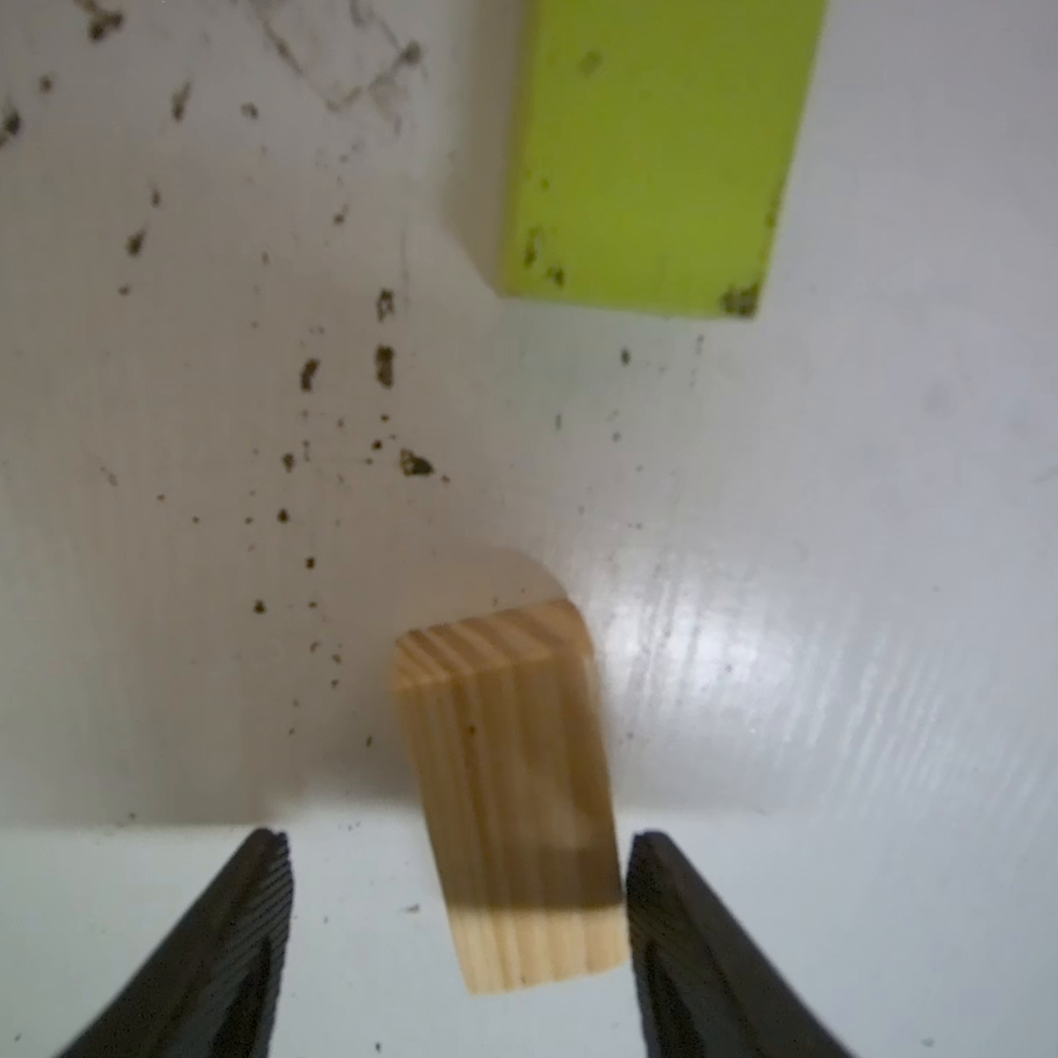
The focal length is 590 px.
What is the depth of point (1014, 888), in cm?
11.5
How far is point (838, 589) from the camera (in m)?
0.09
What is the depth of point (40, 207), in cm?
7.3
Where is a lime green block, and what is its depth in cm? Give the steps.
Position in the image: (660, 85)
Endpoints: (518, 132), (789, 162)
Size in the image = √((789 − 518)² + (162 − 132)²) = 273 px
Physical size ≈ 2.9 cm
Depth = focal length × physical size / size in the image = 590 × 2.9 / 273 = 6.3 cm
